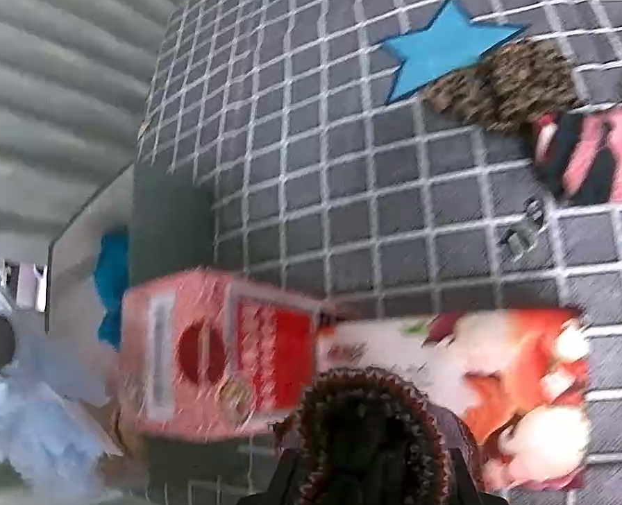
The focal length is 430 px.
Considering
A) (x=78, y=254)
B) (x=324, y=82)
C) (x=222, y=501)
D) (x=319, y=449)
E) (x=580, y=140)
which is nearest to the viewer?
(x=319, y=449)

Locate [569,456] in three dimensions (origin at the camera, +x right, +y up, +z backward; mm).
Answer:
(116, -88, -150)

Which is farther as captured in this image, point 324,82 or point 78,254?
point 78,254

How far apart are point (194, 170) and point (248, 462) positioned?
30.7 cm

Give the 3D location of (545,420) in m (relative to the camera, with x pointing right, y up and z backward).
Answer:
(0.105, -0.073, -0.160)

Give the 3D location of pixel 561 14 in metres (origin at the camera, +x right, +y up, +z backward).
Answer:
(0.186, 0.208, -0.265)

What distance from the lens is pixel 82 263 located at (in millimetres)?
486

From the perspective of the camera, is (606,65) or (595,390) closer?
(595,390)

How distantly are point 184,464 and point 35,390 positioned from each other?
7.99 inches

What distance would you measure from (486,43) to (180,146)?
13.75 inches

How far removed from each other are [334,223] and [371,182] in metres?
0.042

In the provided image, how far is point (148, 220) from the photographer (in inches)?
13.81

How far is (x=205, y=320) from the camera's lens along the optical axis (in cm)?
18.5

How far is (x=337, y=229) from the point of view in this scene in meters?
0.332

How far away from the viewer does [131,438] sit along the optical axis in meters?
0.370

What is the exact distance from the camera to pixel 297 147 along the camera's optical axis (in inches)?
14.90

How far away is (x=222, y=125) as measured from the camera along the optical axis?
1.482 feet

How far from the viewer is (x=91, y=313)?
47.2 cm

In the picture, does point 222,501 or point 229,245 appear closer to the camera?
point 222,501

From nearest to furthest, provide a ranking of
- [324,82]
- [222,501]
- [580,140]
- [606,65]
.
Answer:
[580,140] → [606,65] → [222,501] → [324,82]

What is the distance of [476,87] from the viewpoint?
0.882ft

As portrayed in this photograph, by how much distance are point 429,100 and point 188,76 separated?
0.364m

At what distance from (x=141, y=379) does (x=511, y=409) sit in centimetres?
18.3
